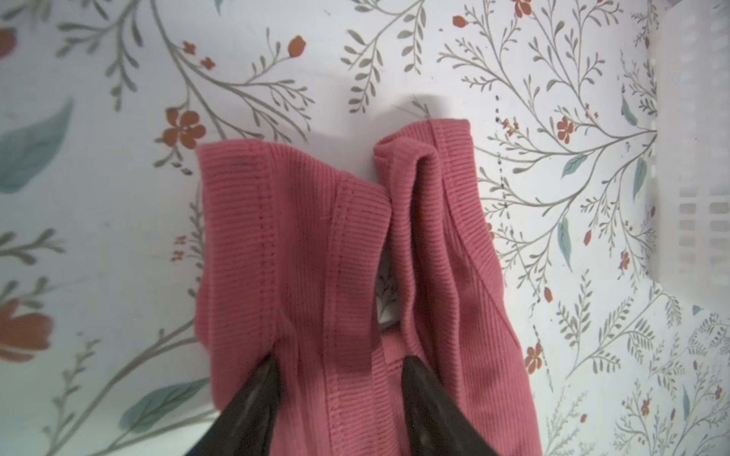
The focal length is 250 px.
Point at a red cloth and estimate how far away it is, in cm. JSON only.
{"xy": [300, 222], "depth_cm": 9.1}
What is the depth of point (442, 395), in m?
0.071
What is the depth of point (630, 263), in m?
0.182
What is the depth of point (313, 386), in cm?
9.4
